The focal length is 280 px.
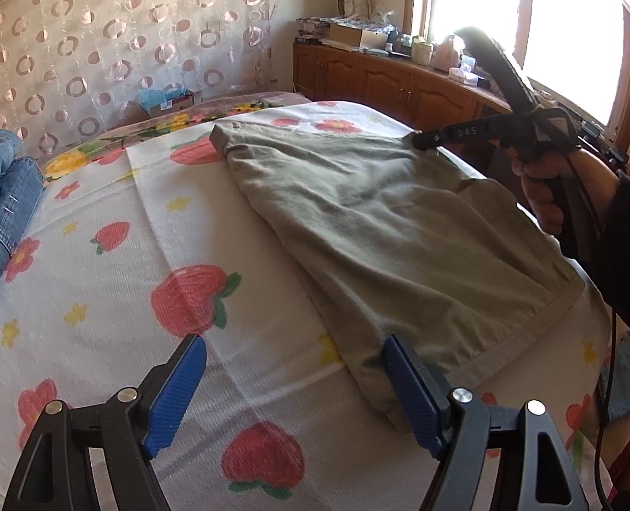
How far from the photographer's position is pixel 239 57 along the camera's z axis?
157.5 centimetres

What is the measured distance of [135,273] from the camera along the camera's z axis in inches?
5.99

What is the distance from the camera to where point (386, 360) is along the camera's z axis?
10.7 centimetres

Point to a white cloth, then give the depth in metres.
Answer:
(119, 280), 0.147 metres

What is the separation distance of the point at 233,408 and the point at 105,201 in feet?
0.718

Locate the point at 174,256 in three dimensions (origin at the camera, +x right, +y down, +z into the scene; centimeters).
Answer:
(-8.9, 0.0, 16.3)

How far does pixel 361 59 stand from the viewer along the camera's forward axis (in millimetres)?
1340

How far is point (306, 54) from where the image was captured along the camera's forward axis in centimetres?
168.3

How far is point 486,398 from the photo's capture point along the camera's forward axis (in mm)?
115

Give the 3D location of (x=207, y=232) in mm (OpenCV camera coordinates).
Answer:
(-72, -16, 181)

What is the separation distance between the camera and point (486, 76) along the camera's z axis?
1.079 m

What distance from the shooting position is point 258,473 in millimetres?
88

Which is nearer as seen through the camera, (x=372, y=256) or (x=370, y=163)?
(x=372, y=256)

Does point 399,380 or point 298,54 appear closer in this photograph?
point 399,380

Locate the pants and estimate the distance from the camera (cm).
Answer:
[393,234], 17.4 cm

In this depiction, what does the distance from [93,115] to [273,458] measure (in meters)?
2.090

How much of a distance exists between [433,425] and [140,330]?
5.56 inches

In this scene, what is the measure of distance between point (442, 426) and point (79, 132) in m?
2.161
